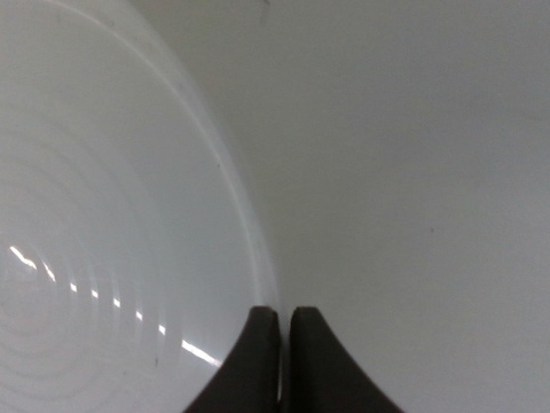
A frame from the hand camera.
Determine whether the white bowl near (61,228) is positioned at a distance of less than 30 cm from the camera. Answer yes or no.
=> Yes.
Check whether the distance from the camera to the spot at (548,160) exceeds 30 cm. Answer yes or no.
=> No.
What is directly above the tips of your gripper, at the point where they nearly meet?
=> The rim of the round, pale object
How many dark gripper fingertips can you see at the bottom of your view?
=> Two
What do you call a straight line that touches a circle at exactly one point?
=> A tangent
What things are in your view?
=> A round, pale dish-like object with concentric rings, a plain light surface, and your dark gripper fingers
